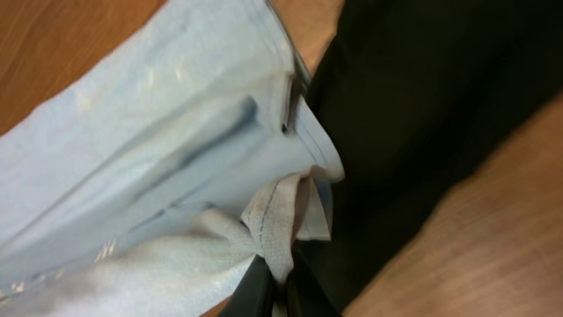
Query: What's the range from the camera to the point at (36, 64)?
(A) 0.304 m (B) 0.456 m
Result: A
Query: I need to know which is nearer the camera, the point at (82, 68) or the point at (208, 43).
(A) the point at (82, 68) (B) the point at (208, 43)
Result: B
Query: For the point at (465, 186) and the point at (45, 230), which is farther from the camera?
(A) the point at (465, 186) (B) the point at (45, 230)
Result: B
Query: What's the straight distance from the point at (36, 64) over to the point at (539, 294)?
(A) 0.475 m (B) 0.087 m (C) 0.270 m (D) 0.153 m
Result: A
